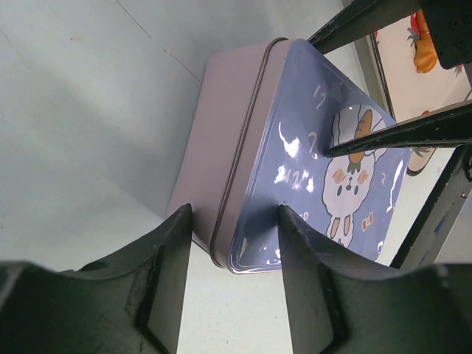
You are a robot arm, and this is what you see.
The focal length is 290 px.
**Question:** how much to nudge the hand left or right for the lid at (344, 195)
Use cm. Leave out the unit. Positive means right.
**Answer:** 7.6

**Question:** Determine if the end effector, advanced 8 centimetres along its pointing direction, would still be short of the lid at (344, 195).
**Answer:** No.

